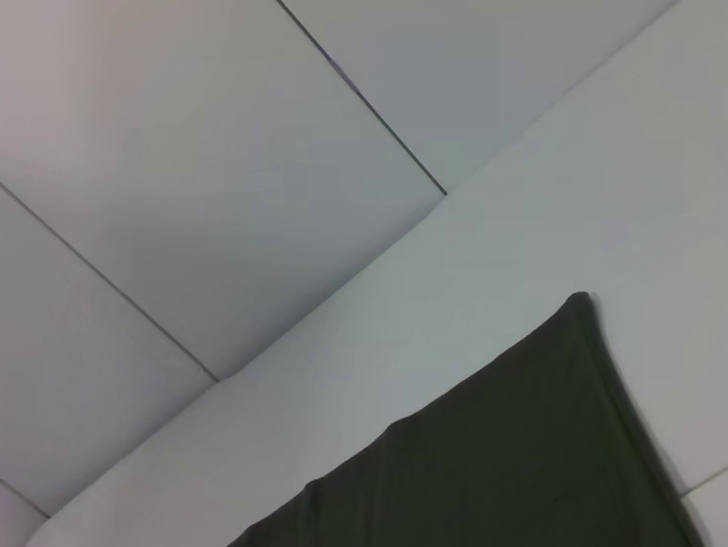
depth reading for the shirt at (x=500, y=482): 42.5 cm.
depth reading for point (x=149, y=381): 104.8 cm.
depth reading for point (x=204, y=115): 88.4 cm.
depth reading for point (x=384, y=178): 89.8 cm.
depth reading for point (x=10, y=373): 106.4 cm.
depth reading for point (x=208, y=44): 85.0 cm.
